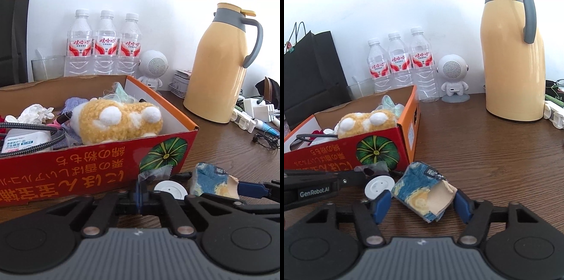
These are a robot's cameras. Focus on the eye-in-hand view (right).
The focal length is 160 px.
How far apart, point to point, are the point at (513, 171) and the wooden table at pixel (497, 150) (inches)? 1.8 in
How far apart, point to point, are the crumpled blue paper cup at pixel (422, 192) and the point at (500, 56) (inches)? 10.6 in
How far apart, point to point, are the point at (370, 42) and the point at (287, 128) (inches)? 18.4 in
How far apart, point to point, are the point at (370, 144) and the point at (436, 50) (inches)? 14.7 in
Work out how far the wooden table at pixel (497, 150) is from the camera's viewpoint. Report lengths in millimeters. 217 mm
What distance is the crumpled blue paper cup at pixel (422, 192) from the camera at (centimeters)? 13.6 cm
